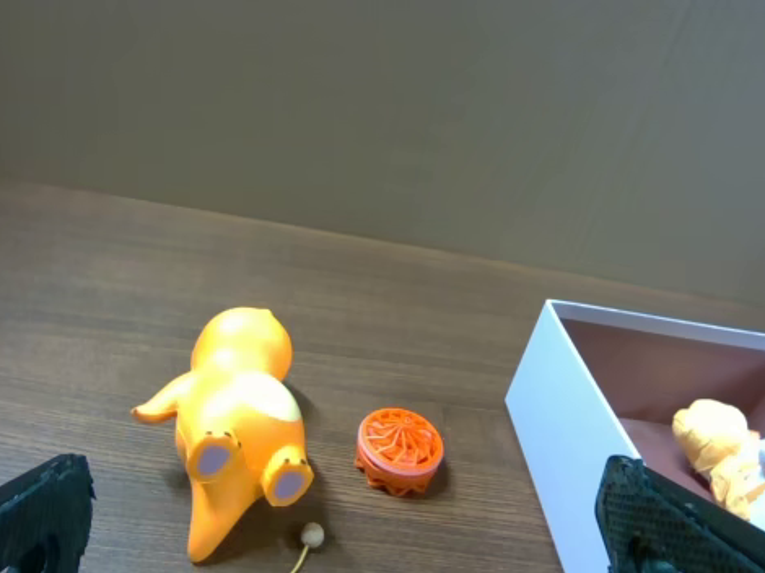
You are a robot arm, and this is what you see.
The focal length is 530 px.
- the small orange ridged disc at (399, 438) width: 2.0 in
- the toy at (228, 401)/the small orange ridged disc at (399, 438) closer to camera: the toy
- the toy at (228, 401) to the small orange ridged disc at (399, 438) dist: 4.5 in
